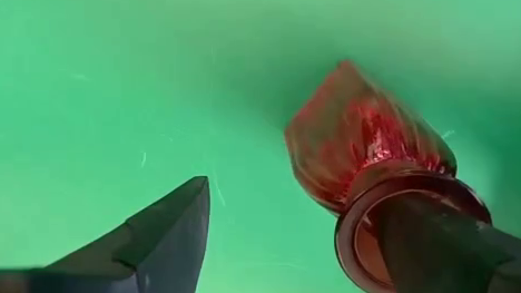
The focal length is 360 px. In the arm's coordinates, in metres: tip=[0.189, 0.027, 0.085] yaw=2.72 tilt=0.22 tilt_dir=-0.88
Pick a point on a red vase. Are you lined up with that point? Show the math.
Red vase: pixel (370, 154)
Where the gripper would land: (303, 162)
Gap right in the image ≈ 0.022 m
Gap up in the image ≈ 0.009 m
Image right, in the arm's axes = (cos(yaw), sin(yaw)) = (cos(2.72), sin(2.72)) = (-0.912, 0.409)
Image up, in the arm's axes = (-sin(yaw), cos(yaw)) = (-0.409, -0.912)
Move = gap right × image right + gap up × image up = 0.022 × (-0.912, 0.409) + 0.009 × (-0.409, -0.912) = (-0.024, 0.001) m
Goal = tip + move = (0.189, 0.027) + (-0.024, 0.001) = (0.165, 0.028) m
Length of the move = √((-0.024)² + 0.001²) = 0.024 m
Lined up (within 0.02 m)? 0.024 ≥ 0.02, so no
